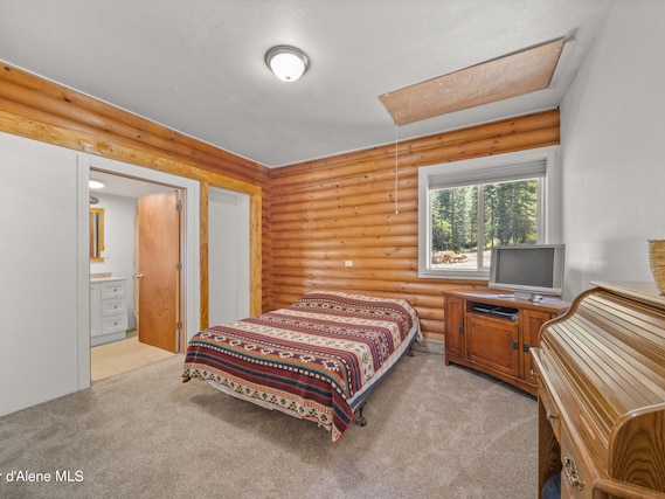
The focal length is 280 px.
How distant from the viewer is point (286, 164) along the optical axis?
4520 millimetres

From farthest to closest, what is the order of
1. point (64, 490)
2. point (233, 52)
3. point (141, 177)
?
point (141, 177)
point (233, 52)
point (64, 490)

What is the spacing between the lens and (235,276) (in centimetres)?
449

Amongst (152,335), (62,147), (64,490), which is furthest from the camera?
(152,335)

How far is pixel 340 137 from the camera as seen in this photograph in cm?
351

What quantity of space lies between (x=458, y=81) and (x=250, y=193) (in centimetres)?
311

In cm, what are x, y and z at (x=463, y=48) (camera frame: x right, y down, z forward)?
(94, -144, 197)

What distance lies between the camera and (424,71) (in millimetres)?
2227

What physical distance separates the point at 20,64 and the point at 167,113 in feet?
3.31

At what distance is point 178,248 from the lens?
3.42 meters

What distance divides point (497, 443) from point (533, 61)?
277 cm

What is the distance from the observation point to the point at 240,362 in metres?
2.10

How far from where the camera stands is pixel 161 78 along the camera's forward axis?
234 centimetres

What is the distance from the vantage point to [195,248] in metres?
3.45

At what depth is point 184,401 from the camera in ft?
7.66

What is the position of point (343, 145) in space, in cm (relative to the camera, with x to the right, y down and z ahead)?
(14, -142, 377)

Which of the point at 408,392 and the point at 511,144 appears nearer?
the point at 408,392

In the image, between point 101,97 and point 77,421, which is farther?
point 101,97

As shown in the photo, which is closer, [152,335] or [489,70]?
[489,70]

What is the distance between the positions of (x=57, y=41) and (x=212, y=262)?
2.79 metres

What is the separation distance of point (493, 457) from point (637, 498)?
1.44 m

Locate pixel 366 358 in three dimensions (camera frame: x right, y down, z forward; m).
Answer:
(0.26, 0.84, 2.12)

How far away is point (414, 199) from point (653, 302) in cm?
291
